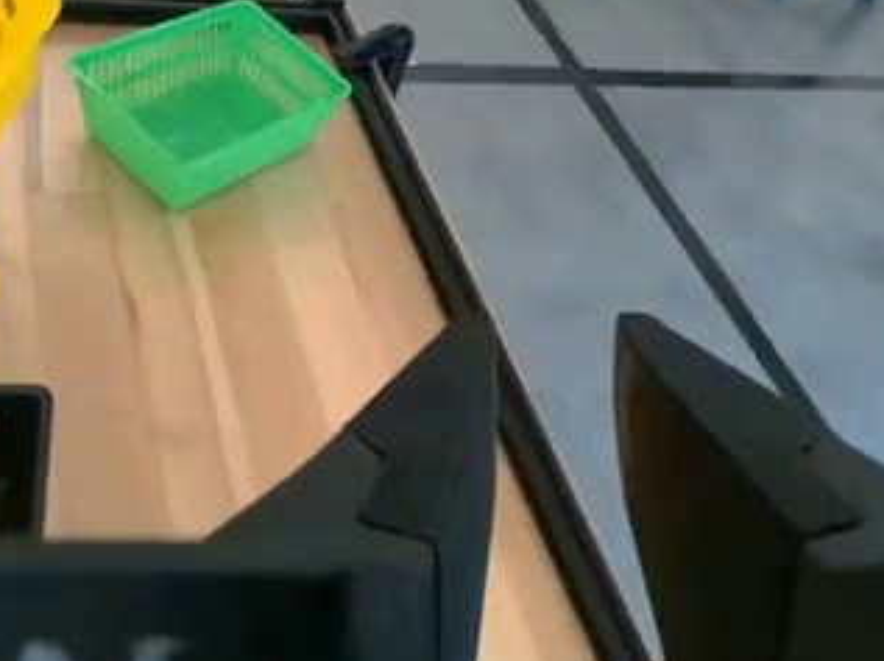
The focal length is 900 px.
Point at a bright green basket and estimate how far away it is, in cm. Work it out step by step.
Position in the image: (213, 93)
Opposite edges: (104, 145), (304, 45)
Apparent span = √((304 − 104)² + (145 − 45)²) = 224 px
Actual span ≈ 15.4 cm
Distance from the camera = focal length × actual span / apparent span = 900 × 15.4 / 224 = 61.9 cm
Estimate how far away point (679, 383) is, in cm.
8.4
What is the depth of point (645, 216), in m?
2.006
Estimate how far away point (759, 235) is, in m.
2.107
